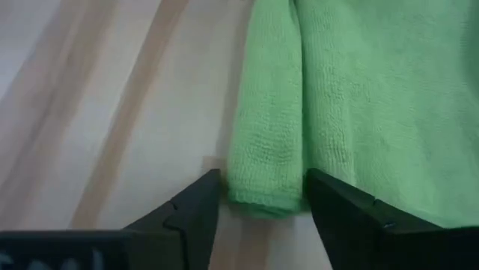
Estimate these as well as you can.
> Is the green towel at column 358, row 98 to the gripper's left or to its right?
Right
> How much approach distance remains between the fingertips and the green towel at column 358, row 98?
About 1.3 in
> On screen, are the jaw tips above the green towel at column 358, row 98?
No
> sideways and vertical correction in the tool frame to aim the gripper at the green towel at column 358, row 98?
2.1 in to the right; 1.1 in up
